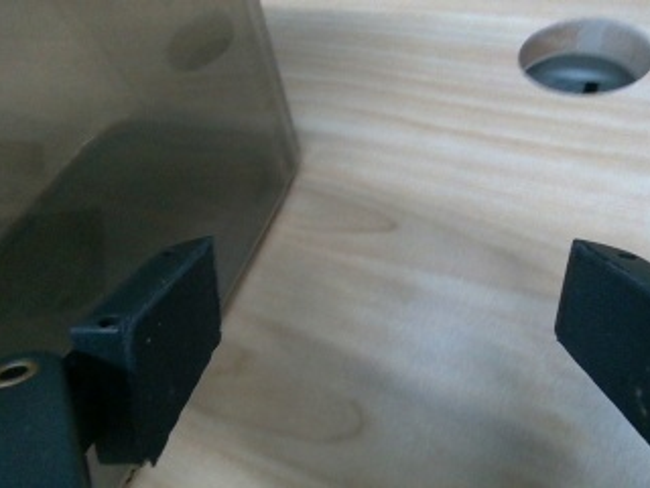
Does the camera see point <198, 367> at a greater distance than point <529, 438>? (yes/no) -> no
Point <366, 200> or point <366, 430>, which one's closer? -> Weighing point <366, 430> against point <366, 200> for camera distance, the nearer is point <366, 430>.
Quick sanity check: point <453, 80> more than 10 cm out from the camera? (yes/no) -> yes
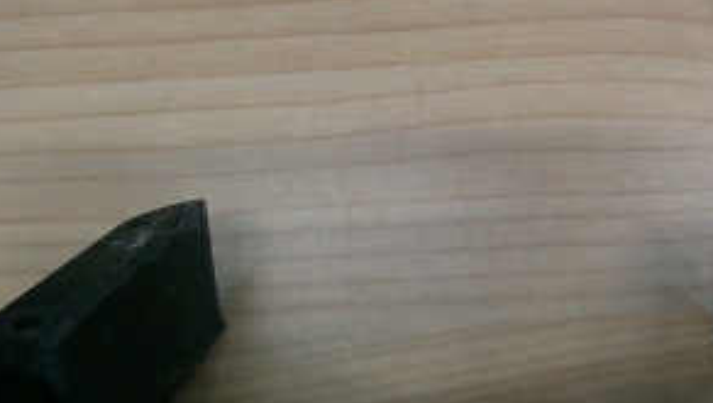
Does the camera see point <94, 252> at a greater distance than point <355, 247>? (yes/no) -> no
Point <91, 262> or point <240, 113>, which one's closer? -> Weighing point <240, 113> against point <91, 262> for camera distance, the nearer is point <91, 262>.
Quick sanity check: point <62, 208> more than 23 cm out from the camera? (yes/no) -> no
